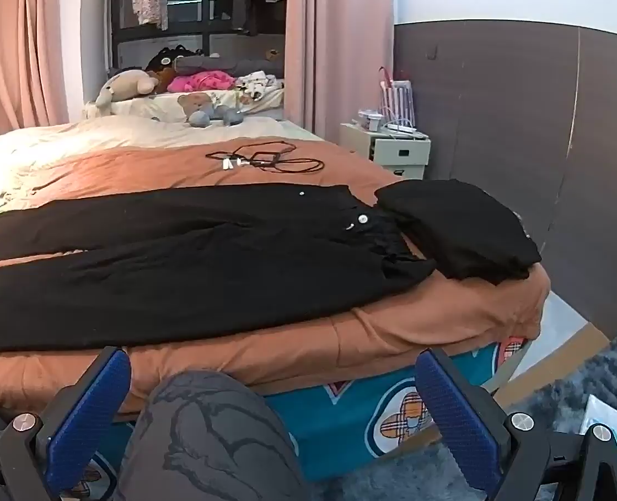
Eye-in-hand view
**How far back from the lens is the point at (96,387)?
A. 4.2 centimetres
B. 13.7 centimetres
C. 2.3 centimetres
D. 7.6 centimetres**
D

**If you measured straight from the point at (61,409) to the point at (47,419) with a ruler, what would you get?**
0.5 centimetres

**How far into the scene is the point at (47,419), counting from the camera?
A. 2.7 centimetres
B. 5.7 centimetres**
B

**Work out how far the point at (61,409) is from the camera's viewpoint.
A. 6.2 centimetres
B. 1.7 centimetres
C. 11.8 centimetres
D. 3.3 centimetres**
A

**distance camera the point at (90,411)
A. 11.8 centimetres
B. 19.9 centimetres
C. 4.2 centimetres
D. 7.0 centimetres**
D

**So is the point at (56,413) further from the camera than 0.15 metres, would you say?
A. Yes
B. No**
B

